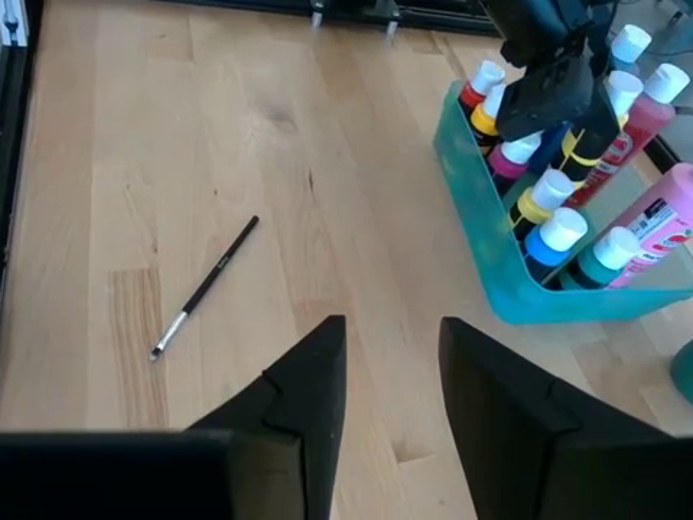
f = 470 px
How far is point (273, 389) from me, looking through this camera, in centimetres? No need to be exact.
approximately 7 cm
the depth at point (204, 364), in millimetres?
approximately 322 mm
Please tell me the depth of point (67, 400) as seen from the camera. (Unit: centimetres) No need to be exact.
approximately 29 cm
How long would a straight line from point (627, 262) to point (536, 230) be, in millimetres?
approximately 72 mm
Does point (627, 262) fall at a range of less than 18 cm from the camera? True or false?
false
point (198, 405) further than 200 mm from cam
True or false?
true
